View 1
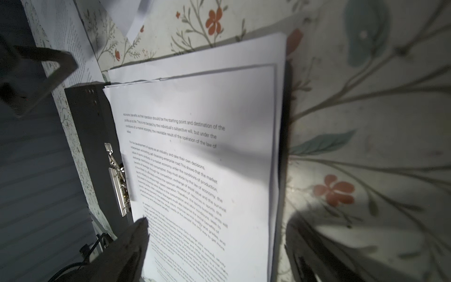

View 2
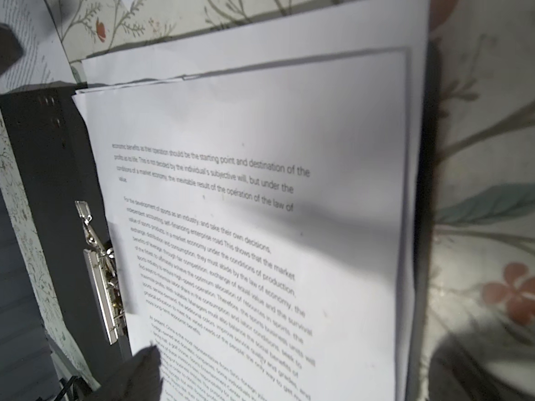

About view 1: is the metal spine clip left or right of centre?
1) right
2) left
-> 2) left
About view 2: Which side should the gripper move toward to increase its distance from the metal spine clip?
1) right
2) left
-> 1) right
